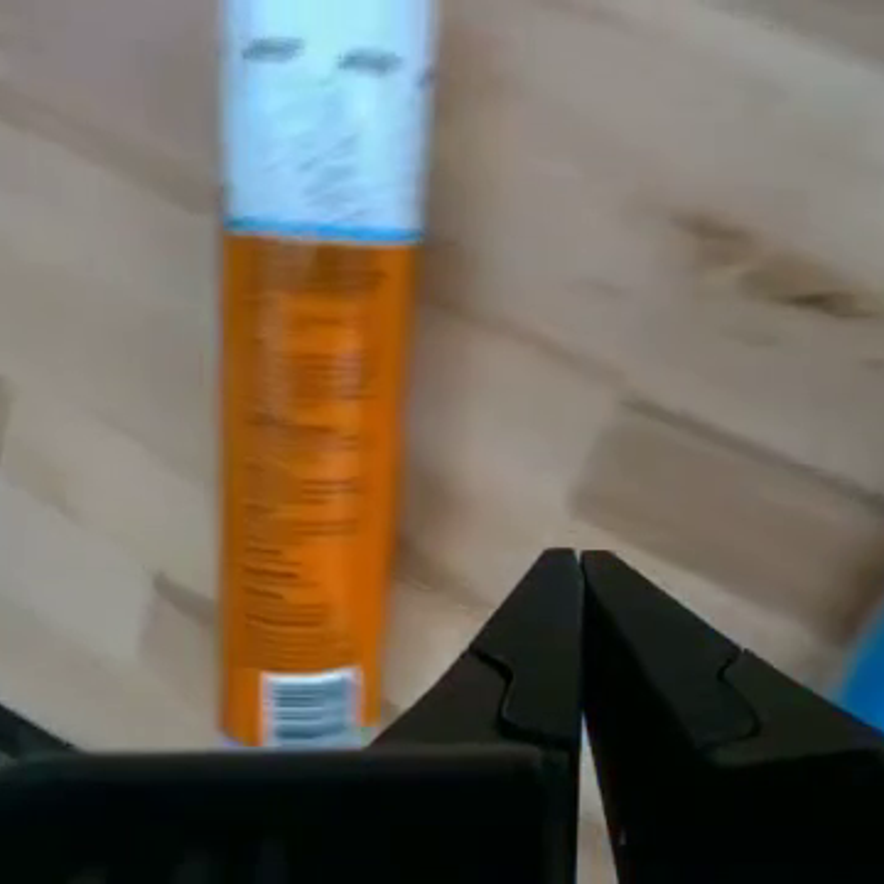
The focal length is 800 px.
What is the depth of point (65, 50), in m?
0.233
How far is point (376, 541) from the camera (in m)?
0.208
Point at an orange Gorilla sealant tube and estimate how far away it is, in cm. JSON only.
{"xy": [327, 69], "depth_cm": 16.7}
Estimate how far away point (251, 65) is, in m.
0.168
